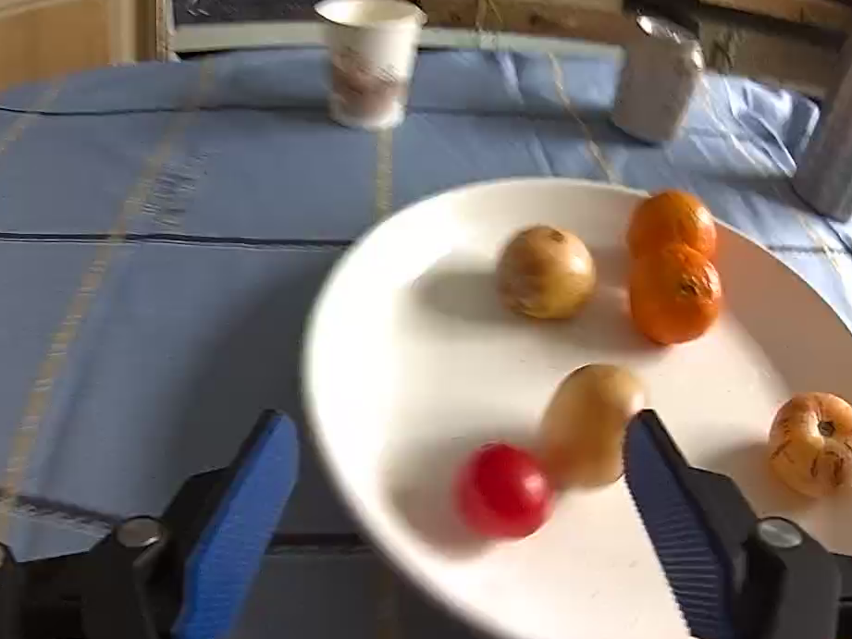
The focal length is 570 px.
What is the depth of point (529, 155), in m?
0.398
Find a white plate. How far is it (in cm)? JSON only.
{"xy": [417, 370], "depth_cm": 23.2}
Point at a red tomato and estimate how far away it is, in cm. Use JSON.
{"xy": [504, 496], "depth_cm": 16.5}
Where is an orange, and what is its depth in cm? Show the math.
Pixel: (674, 287)
Edges: (674, 244), (674, 343)
Size in the image = 343 - 244 = 99 px
Real size ~ 4.5 cm
Distance = focal length * real size / size in the image = 570 * 4.5 / 99 = 25.9 cm
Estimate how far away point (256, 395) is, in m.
0.224
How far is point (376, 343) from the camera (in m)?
0.231
